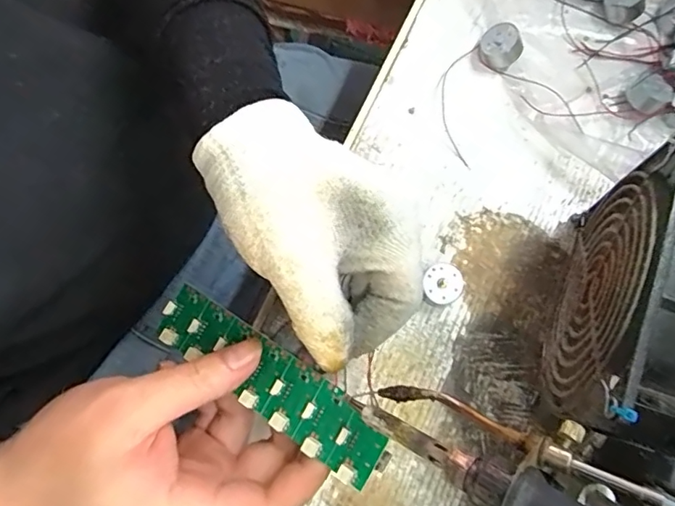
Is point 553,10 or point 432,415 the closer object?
point 432,415

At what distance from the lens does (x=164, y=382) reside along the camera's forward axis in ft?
0.753

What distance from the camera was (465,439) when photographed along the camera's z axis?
282 millimetres

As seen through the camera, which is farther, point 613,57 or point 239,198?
point 613,57

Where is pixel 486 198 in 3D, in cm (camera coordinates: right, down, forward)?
(9.1, -3.3, 30.7)

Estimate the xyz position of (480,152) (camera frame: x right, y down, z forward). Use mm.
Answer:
(89, -63, 315)

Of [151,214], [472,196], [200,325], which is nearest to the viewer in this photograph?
[200,325]

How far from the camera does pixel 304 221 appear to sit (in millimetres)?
211

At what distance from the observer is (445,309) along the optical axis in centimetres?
29.6

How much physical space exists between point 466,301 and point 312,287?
12.5 centimetres

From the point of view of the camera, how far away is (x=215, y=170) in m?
0.223

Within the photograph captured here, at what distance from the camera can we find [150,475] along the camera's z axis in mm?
217

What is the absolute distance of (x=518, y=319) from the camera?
29.2 cm

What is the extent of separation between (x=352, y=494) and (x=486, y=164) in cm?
20.7

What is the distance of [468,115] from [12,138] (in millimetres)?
251

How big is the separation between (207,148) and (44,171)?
0.127m

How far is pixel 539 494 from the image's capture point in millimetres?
157

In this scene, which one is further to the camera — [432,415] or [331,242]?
[432,415]

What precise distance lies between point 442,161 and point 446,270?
0.072m

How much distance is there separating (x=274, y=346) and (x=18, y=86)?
176mm

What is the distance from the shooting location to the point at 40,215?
304mm

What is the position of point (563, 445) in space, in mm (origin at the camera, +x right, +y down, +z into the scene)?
(77, 65, 168)

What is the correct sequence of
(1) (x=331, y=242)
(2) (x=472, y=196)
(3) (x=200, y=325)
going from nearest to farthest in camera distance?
(1) (x=331, y=242) → (3) (x=200, y=325) → (2) (x=472, y=196)
